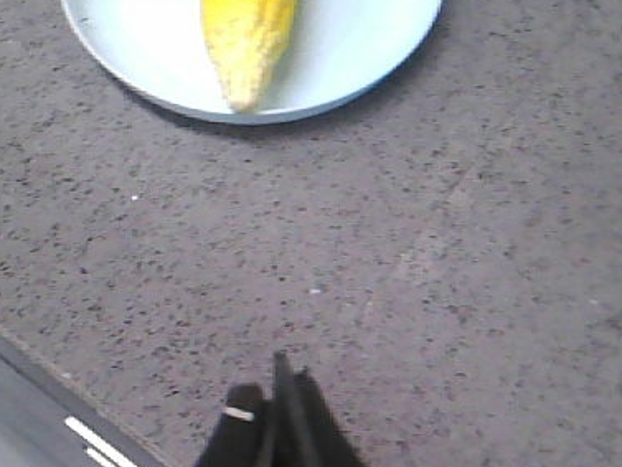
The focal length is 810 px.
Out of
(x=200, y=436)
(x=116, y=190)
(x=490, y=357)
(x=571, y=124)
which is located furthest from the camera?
(x=571, y=124)

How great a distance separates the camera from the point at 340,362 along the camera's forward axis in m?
0.318

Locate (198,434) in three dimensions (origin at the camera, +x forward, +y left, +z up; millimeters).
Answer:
(300, 42, -74)

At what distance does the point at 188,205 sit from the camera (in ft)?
1.134

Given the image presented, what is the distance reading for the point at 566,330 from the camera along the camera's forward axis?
0.332 m

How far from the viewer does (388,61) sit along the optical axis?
369 mm

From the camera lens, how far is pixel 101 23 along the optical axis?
1.252 feet

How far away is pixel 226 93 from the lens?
339 mm

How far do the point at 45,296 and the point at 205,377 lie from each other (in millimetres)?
73

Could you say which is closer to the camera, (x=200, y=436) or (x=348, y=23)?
(x=200, y=436)

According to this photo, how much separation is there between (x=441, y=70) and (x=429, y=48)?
14 mm

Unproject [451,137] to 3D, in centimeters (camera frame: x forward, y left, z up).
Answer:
(37.3, -6.4, 4.4)

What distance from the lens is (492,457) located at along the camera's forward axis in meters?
0.305

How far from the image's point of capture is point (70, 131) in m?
0.359

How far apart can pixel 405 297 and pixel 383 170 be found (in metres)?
0.062

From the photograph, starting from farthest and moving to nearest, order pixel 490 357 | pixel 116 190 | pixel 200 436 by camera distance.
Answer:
1. pixel 116 190
2. pixel 490 357
3. pixel 200 436

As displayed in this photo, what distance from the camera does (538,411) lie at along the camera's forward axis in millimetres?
315

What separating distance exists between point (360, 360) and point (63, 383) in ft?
0.375

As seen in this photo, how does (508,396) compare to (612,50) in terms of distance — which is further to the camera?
(612,50)

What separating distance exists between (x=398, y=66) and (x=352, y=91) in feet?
0.158

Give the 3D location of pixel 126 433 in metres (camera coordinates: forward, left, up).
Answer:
(0.299, 0.068, -0.074)

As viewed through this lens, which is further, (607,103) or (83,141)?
(607,103)

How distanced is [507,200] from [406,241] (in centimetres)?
5.0
